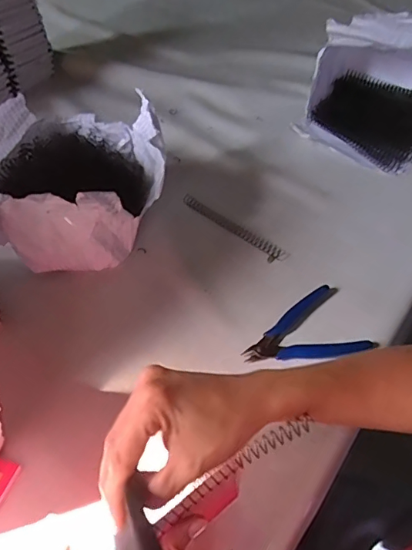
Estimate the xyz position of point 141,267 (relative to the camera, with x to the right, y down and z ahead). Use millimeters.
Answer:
(-74, -9, 543)

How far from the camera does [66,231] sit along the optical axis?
49.3 centimetres

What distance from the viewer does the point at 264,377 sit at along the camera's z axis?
309 millimetres

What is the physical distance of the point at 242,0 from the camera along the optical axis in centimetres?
109.4

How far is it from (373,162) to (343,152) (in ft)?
0.146

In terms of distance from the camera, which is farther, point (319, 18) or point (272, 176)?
point (319, 18)

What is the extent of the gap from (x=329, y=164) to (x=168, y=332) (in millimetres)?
351

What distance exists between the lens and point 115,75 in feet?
2.648

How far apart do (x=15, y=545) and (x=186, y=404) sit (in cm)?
19.9

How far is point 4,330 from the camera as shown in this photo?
1.624ft

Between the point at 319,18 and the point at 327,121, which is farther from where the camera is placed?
the point at 319,18

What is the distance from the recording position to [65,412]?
1.418 ft

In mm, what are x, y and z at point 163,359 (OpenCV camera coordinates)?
(-41, 82, 462)

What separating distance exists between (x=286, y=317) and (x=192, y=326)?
0.098m

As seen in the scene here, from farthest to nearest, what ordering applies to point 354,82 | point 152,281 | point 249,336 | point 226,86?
point 226,86, point 354,82, point 152,281, point 249,336

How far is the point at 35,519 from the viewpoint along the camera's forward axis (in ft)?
1.231

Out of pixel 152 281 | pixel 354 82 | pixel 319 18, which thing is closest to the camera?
pixel 152 281

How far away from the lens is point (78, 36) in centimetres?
100.2

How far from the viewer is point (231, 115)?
2.460 ft

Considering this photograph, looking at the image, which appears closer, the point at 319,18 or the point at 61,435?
the point at 61,435

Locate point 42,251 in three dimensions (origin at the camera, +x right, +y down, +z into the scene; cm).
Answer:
(-17.7, -2.6, 51.6)

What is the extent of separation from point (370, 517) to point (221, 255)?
1.029ft

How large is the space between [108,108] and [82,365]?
488mm
